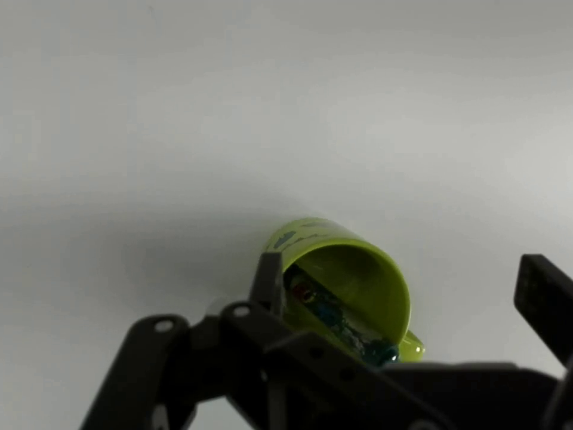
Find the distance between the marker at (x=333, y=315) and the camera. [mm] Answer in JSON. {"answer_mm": 262}
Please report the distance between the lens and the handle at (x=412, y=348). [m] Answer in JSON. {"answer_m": 0.277}
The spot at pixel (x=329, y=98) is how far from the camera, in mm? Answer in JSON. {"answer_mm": 322}
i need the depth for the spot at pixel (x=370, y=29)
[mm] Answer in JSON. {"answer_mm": 318}
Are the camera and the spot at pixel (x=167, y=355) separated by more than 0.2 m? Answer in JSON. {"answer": false}
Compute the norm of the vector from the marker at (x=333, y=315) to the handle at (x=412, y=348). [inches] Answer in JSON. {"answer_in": 2.4}
